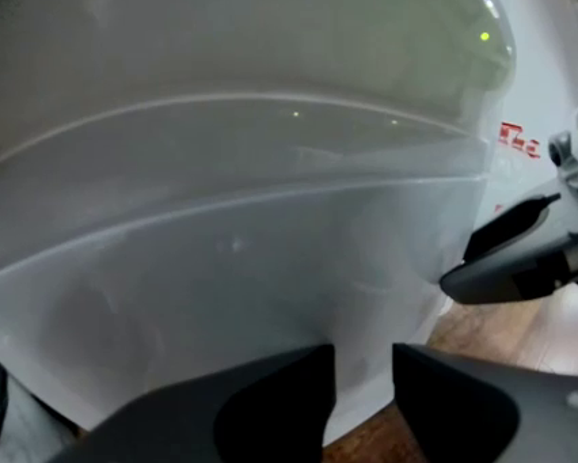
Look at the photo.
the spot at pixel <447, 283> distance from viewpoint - 10.2 centimetres
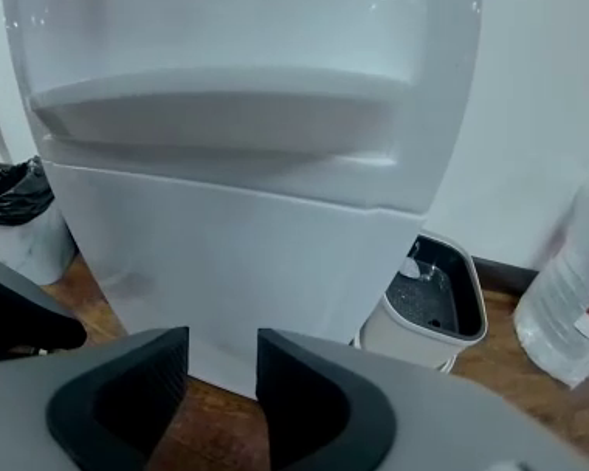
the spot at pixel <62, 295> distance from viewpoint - 37.6 centimetres
